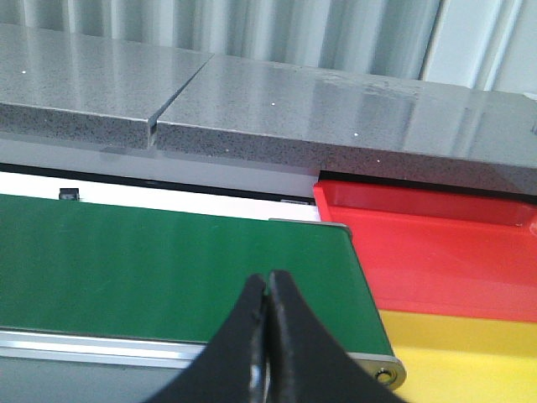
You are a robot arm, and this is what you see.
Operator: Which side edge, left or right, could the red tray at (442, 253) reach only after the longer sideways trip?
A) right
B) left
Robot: B)
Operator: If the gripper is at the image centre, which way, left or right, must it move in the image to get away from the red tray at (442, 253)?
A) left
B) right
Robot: A)
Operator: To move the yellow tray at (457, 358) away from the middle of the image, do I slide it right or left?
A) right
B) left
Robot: A)
